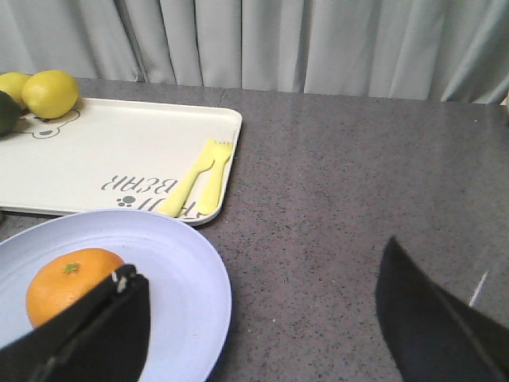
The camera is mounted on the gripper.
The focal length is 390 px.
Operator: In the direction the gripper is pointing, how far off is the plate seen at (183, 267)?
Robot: 207 millimeters.
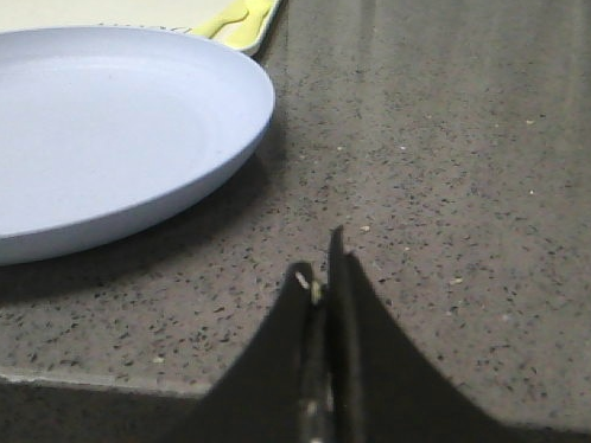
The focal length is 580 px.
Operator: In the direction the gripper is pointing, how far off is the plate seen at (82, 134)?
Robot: 196 millimeters.
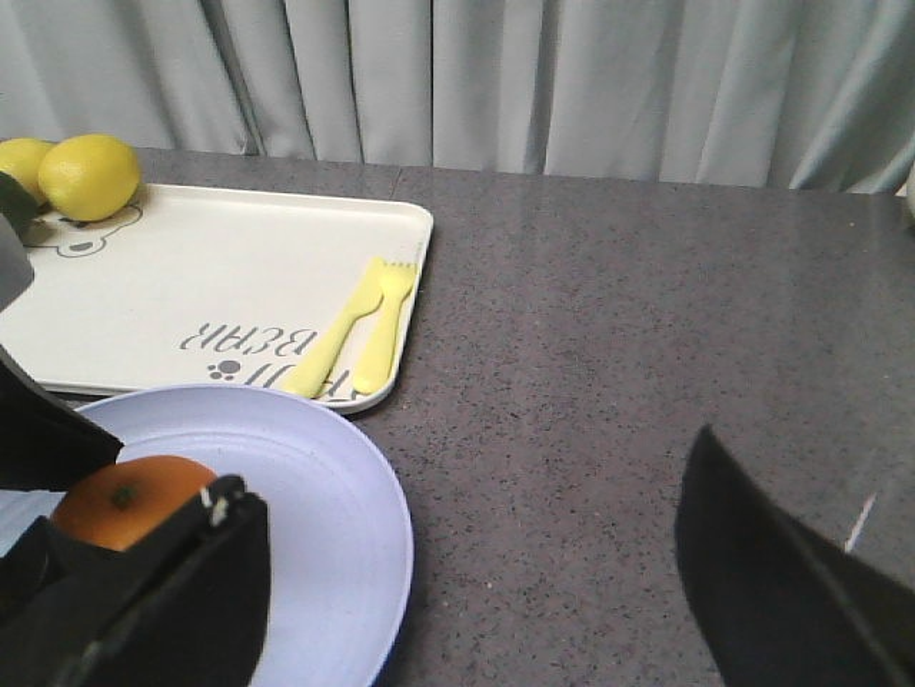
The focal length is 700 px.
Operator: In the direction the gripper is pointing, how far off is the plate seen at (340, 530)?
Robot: 184 millimeters.
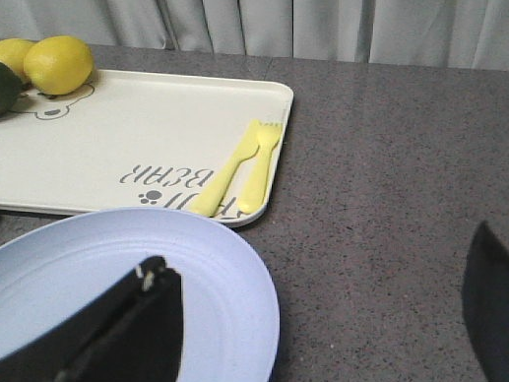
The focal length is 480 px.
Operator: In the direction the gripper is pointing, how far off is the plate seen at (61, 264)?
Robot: 213 millimeters.
